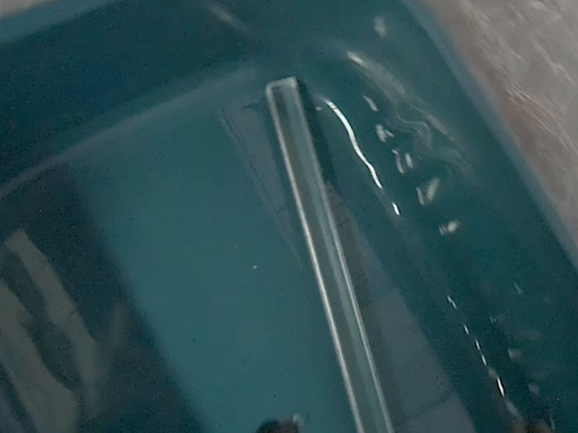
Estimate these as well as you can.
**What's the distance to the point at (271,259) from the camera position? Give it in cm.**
Close to 19.8 centimetres.

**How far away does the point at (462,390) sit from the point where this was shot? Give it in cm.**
Its depth is about 20.3 centimetres.

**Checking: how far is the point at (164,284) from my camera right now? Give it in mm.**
It's about 190 millimetres away.

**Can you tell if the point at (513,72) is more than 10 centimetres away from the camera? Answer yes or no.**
yes

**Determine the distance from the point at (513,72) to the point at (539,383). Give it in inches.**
Roughly 5.2 inches.

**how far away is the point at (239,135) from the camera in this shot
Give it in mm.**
Roughly 202 millimetres from the viewpoint.

